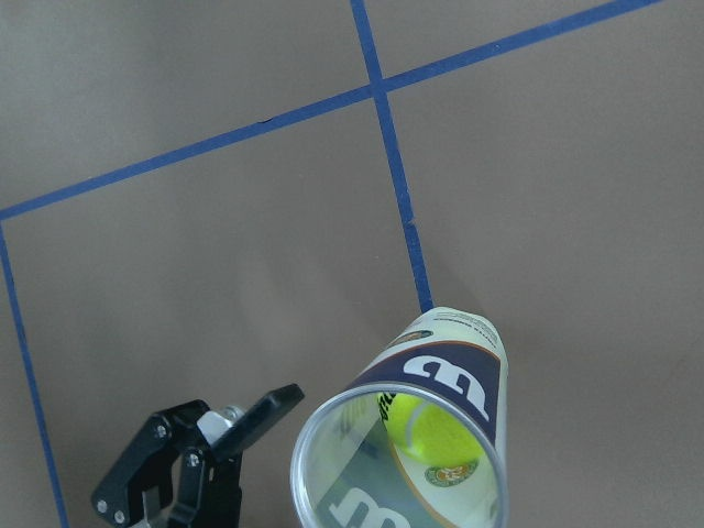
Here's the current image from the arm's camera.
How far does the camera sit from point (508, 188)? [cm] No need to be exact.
35 cm
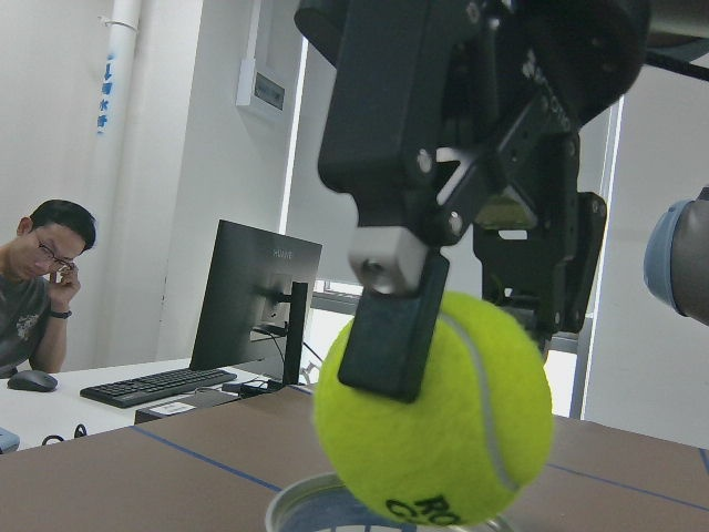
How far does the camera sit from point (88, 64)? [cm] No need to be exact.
247 cm
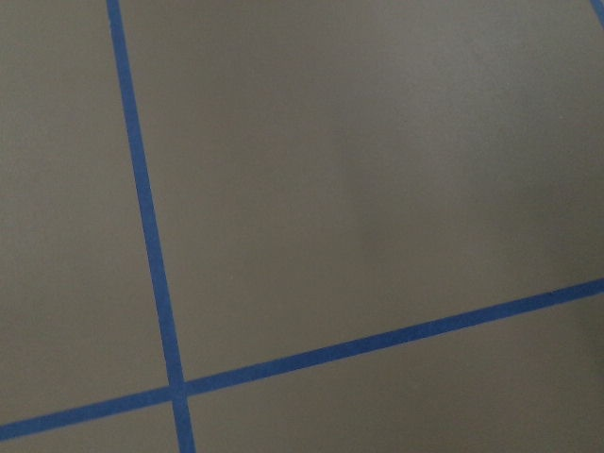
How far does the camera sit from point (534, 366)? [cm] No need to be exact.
30 cm
